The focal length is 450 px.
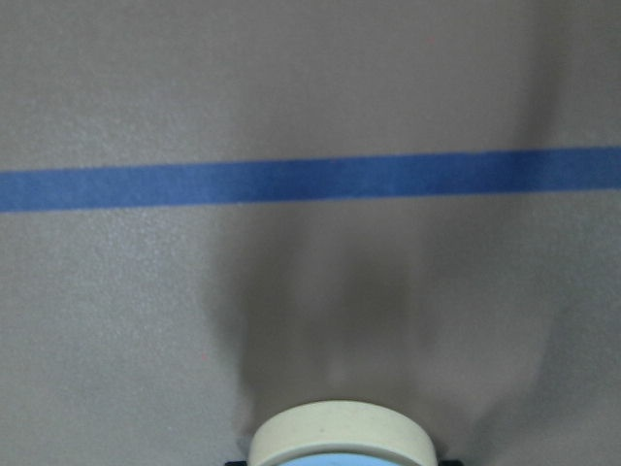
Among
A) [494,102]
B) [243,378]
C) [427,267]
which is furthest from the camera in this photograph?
[243,378]

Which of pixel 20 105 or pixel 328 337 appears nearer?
pixel 20 105

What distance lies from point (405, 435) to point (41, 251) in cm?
11.6

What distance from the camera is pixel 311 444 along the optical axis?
0.130 meters

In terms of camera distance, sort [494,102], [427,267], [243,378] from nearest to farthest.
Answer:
[494,102]
[427,267]
[243,378]

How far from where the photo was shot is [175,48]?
0.094 meters

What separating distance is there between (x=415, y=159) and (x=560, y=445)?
124mm

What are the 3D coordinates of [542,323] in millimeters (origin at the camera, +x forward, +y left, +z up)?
(131, -68, -26)

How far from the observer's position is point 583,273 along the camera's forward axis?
12.2cm

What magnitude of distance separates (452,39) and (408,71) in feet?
0.035

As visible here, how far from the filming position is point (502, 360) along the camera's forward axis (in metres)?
0.139

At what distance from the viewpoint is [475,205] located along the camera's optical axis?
0.368 ft

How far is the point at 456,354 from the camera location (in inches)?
5.42

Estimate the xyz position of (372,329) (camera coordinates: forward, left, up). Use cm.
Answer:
(13.3, -1.8, -2.8)

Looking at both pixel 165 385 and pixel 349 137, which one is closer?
pixel 349 137

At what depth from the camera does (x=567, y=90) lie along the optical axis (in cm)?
9.8

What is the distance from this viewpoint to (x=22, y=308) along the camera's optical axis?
13.1 centimetres

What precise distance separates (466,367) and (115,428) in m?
0.122

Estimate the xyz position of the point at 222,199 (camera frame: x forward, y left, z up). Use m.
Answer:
(0.112, 0.022, 0.009)

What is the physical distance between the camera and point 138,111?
0.333ft

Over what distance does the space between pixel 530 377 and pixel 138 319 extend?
4.81 inches

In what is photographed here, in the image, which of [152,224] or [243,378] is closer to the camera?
[152,224]

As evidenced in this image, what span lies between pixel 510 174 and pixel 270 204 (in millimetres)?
59
